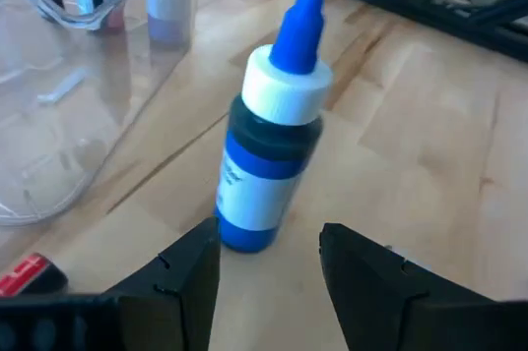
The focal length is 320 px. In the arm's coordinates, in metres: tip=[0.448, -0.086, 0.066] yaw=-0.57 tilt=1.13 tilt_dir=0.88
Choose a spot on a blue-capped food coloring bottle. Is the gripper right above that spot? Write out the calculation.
Blue-capped food coloring bottle: at (266, 165)
Going straight down, the gripper lands at: (239, 295)
Error right in the image ≈ -0.005 m, ignoring height (the point only appears right of the landing spot because of the viewpoint)
Error up in the image ≈ 0.019 m
Image right, in the arm's axes = (cos(yaw), sin(yaw)) = (cos(-0.57), sin(-0.57)) = (0.842, -0.540)
Image up, in the arm's axes = (-sin(yaw), cos(yaw)) = (0.540, 0.842)
Move = error right × image right + error up × image up = -0.005 × (0.842, -0.540) + 0.019 × (0.540, 0.842) = (0.006, 0.019) m
Goal = tip + move = (0.448, -0.086) + (0.006, 0.019) = (0.454, -0.067) m
Length of the move = √(0.006² + 0.019²) = 0.01992 m
Lined up (within 0.02 m)? 0.01992 < 0.02, so yes
